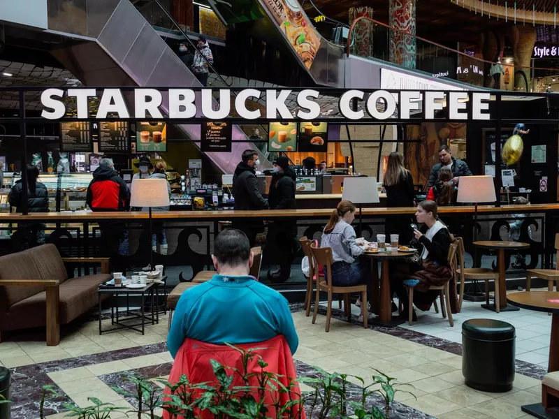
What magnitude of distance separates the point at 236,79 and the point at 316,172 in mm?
5097

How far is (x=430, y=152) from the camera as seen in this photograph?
703 inches

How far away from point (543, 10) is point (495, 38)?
2.42 m

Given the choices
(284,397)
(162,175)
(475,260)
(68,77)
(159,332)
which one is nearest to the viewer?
(284,397)

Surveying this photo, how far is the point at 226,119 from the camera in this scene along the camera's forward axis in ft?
26.5

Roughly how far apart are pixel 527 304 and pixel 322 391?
165cm

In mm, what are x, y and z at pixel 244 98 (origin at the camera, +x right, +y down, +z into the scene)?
(-498, -1603, 8102)

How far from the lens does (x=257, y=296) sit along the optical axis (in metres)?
2.57

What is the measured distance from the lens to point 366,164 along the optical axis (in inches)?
703

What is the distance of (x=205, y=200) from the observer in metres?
11.0

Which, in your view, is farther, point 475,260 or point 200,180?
point 200,180

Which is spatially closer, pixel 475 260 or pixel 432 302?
pixel 432 302

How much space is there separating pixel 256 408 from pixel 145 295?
611cm

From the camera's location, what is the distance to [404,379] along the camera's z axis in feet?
15.4

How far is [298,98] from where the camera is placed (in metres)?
8.12

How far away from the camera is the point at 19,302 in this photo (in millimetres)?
5922

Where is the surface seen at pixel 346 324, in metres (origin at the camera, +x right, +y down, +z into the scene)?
(0.78, 1.35, 6.62)

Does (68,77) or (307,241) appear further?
(68,77)

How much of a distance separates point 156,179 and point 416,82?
10460mm

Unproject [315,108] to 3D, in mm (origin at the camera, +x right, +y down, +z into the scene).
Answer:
(524, -1469, 8195)

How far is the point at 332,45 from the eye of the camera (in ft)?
47.6

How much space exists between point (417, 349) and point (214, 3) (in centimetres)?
1164

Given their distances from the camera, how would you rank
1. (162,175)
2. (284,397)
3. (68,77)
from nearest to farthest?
(284,397) → (162,175) → (68,77)
